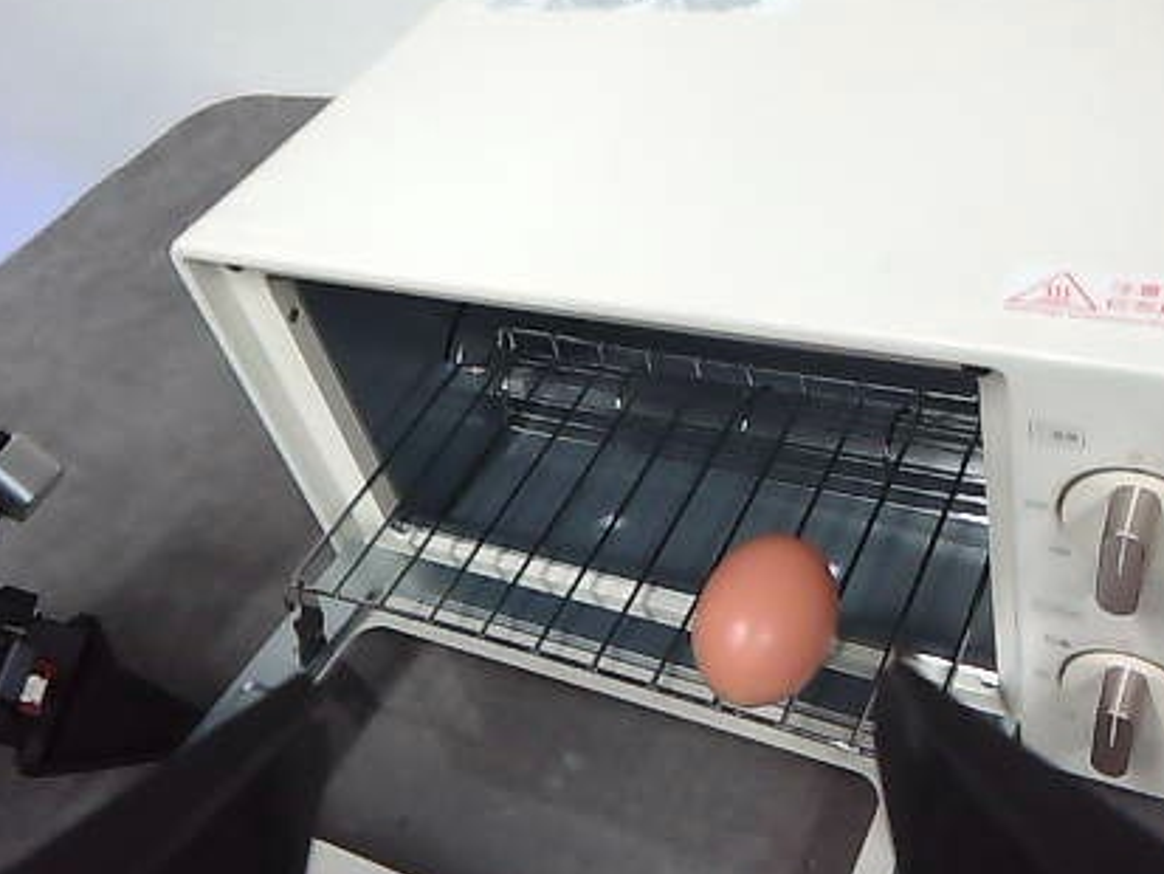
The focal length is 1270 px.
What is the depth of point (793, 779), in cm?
46.5
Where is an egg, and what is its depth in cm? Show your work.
Location: (768, 618)
Edges: (765, 534), (765, 706)
Size in pixels = 706 - 534 = 172 px
Real size ~ 5.5 cm
Depth = focal length * real size / size in pixels = 1270 * 5.5 / 172 = 40.6 cm
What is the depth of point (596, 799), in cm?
47.8
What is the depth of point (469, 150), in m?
0.451
